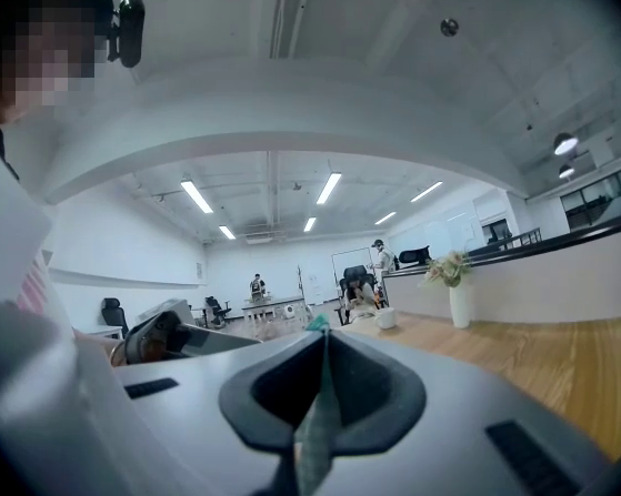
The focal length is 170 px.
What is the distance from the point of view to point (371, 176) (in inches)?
151.12

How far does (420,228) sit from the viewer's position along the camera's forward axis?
4.640 m

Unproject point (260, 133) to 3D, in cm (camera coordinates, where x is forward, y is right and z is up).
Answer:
(110.1, -39.0, 85.4)

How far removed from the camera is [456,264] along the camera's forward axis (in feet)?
1.573

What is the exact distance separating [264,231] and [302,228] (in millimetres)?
1261

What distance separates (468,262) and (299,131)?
1.358 metres

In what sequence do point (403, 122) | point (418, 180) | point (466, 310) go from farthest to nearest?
point (418, 180) → point (403, 122) → point (466, 310)

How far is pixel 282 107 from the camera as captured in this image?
1152 mm

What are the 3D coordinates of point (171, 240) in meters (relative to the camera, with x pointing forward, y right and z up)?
(3.817, -3.695, 0.204)

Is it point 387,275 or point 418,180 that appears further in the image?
point 418,180

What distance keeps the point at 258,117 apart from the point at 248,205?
11.665ft

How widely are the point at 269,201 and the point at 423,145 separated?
3.775 meters

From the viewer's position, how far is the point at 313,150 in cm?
136.6

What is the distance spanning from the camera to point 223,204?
4.127 meters

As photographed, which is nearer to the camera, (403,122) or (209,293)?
(403,122)

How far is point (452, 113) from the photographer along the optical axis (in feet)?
5.712

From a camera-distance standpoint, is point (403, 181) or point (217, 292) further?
point (217, 292)

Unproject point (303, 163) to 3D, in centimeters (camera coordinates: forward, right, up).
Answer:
(324.0, -15.9, 173.9)

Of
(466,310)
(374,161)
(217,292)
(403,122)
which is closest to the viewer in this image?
(466,310)

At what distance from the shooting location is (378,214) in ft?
17.221

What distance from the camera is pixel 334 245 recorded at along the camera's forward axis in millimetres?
5816

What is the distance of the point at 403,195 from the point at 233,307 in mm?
6540

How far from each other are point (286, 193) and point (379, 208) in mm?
3063
